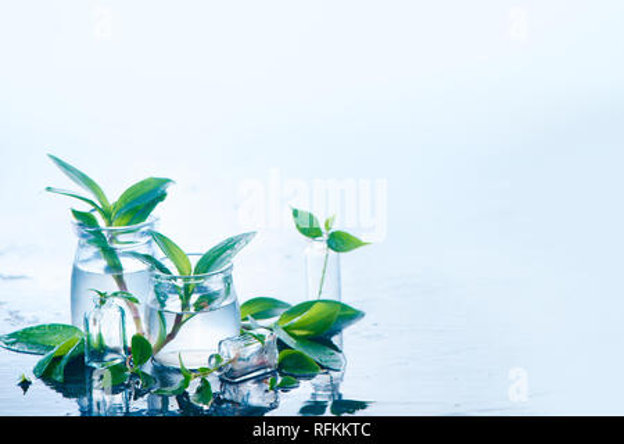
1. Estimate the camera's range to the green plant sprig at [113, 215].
4.1 feet
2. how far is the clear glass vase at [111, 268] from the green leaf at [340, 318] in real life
0.7 feet
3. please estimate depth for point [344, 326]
4.4 feet
